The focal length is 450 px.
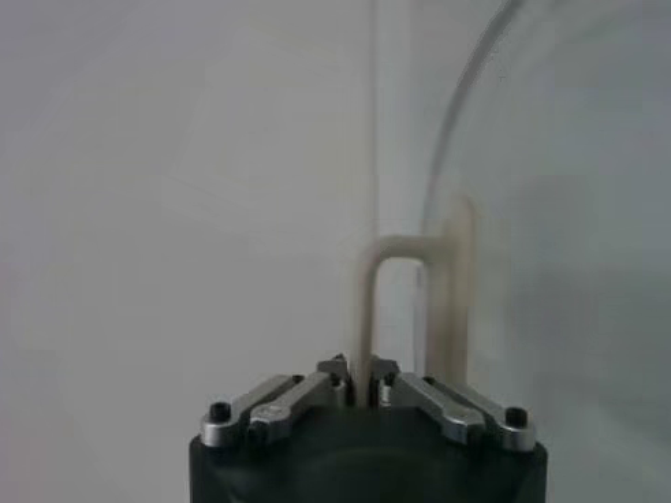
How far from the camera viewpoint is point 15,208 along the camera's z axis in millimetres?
537

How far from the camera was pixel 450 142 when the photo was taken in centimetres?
34.2

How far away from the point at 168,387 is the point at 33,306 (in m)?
0.189

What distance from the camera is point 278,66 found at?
0.559 meters

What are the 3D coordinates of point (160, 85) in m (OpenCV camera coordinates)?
(-0.213, -0.202, 0.547)

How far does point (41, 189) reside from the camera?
539 millimetres

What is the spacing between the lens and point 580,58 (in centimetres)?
20.0

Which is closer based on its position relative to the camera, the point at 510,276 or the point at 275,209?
the point at 510,276

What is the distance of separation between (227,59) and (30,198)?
11.45 inches

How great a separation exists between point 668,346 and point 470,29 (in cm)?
23.1

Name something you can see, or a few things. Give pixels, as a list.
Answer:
- glass [610,245]

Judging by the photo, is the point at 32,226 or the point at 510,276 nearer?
the point at 510,276

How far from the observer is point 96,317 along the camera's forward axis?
54.9 centimetres

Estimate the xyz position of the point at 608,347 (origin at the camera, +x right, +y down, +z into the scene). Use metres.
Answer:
(0.115, 0.041, 0.187)

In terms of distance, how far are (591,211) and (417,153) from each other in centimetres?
23.7

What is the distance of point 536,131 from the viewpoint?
0.768ft

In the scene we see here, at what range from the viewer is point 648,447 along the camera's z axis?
0.552ft

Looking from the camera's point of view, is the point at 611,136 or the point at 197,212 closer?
the point at 611,136
